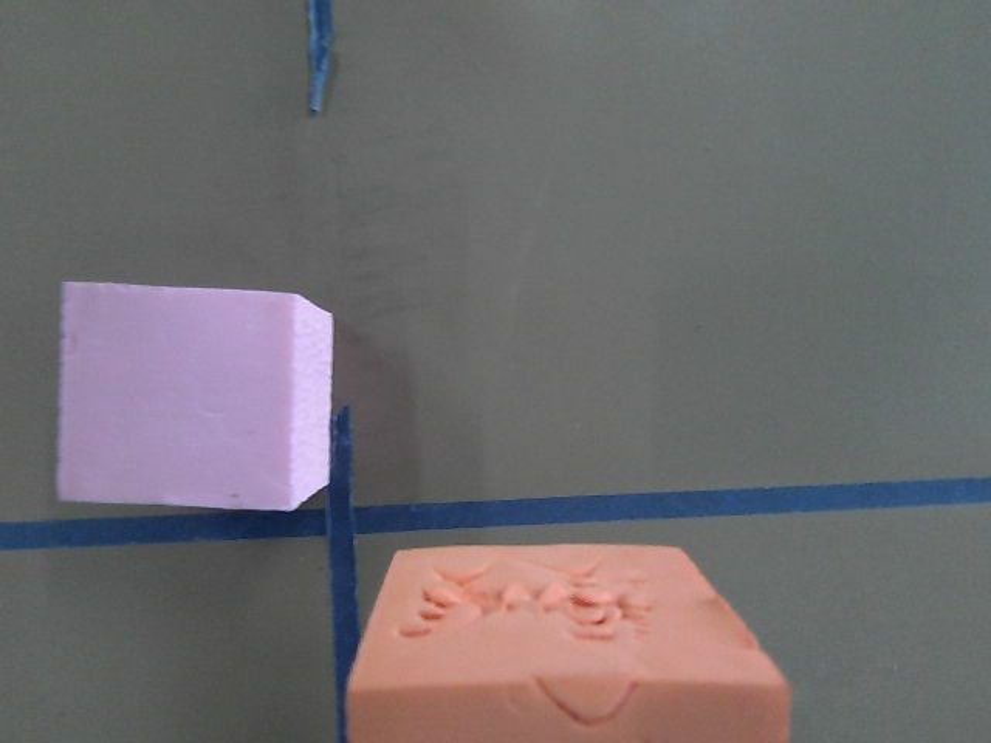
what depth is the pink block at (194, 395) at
18.4 cm
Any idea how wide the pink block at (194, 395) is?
7.5 cm
